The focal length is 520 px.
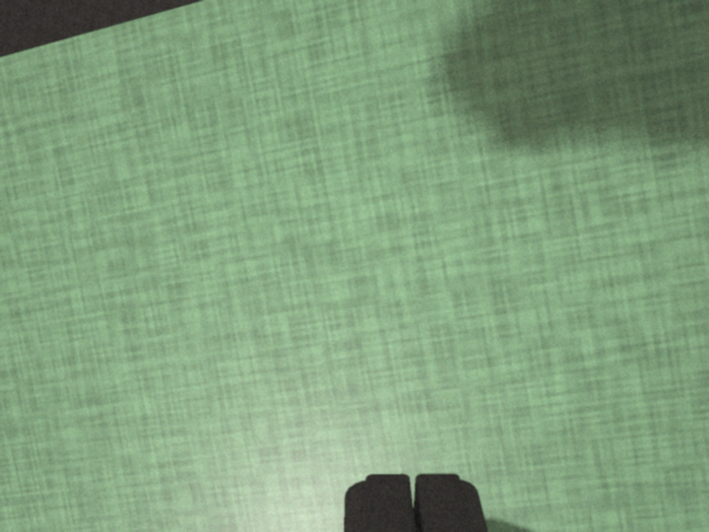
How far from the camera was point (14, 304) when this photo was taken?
25.3 centimetres

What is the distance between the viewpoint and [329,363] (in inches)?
9.03

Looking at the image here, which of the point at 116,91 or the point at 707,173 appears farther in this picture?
the point at 116,91

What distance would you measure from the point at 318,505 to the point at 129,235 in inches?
5.89

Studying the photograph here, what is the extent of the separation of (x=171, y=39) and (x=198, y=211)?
0.076 m

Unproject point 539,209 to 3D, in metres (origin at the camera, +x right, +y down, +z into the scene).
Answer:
(0.074, -0.023, 0.211)

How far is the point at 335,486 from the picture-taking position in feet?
0.764

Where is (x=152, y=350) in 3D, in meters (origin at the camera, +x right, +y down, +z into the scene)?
(-0.094, 0.039, 0.243)

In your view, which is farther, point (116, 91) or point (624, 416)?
point (116, 91)

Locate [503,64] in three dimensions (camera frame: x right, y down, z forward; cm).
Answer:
(6.0, -8.0, 20.9)

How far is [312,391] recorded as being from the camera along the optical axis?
0.231 m

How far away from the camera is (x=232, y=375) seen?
0.237m

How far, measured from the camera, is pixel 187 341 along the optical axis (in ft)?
0.786

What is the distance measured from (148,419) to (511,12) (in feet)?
0.780

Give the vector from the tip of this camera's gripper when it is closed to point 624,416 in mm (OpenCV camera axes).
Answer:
(98, 15, 110)

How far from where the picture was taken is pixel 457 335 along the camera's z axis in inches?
8.64

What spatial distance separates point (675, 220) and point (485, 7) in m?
0.112

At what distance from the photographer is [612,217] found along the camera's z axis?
0.206 m

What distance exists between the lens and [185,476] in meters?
0.244

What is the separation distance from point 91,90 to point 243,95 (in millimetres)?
73

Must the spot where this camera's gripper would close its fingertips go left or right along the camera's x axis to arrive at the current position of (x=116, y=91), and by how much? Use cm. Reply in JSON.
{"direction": "left", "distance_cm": 11.8}

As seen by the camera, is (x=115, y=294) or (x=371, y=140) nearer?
(x=371, y=140)

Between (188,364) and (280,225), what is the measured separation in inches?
3.05

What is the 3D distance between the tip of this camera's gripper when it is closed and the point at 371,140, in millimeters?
154
